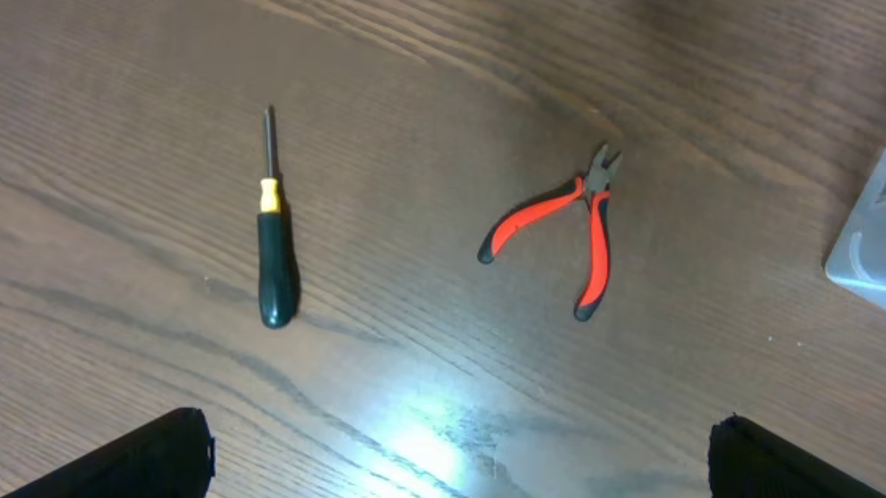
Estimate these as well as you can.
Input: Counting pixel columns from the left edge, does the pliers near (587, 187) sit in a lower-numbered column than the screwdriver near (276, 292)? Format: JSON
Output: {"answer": "no"}
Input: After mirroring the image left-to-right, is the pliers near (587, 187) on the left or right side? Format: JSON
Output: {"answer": "left"}
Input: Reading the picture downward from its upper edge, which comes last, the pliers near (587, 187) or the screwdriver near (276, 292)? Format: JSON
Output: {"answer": "the screwdriver"}
